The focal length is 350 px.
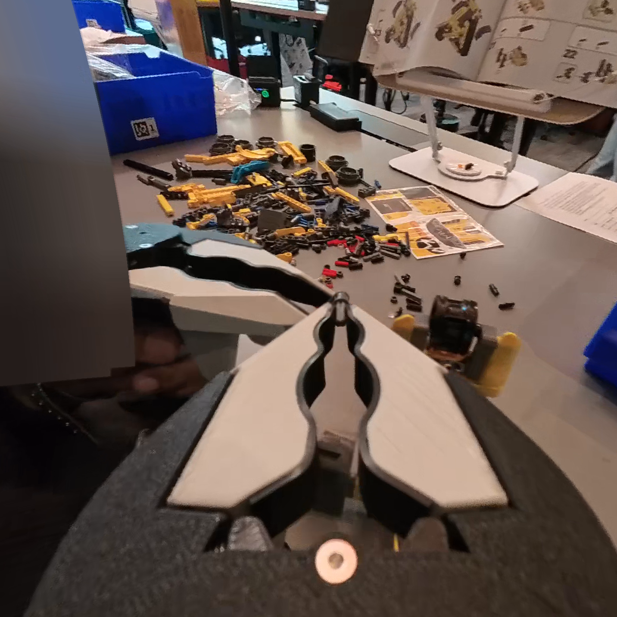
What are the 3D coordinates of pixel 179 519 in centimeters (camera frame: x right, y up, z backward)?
(-2.2, -3.8, -6.1)

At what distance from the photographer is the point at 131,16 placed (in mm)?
4046

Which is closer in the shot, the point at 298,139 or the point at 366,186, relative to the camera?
the point at 366,186

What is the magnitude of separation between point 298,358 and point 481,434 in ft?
0.174

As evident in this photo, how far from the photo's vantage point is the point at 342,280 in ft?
1.272

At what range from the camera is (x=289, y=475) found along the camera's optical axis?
0.066 m

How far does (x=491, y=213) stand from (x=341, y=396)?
0.400m

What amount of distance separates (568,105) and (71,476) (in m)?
0.620

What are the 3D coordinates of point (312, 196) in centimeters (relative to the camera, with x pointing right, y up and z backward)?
(1.0, 16.0, -53.3)

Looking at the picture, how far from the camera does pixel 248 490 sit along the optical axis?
64mm

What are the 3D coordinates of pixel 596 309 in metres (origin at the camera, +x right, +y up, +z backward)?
(0.309, -0.002, -0.341)

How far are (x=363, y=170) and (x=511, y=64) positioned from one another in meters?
0.252

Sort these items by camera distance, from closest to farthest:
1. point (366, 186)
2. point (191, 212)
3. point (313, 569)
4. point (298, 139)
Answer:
point (313, 569), point (191, 212), point (366, 186), point (298, 139)

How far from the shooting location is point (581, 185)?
575 mm

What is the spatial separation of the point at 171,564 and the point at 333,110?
36.11 inches

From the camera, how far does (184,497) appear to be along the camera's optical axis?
0.065 m

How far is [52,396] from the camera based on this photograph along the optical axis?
24.6cm

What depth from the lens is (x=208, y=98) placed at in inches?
27.68

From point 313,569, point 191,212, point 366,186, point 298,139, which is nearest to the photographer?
point 313,569

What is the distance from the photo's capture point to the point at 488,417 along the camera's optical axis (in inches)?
3.00

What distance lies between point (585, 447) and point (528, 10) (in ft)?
1.596
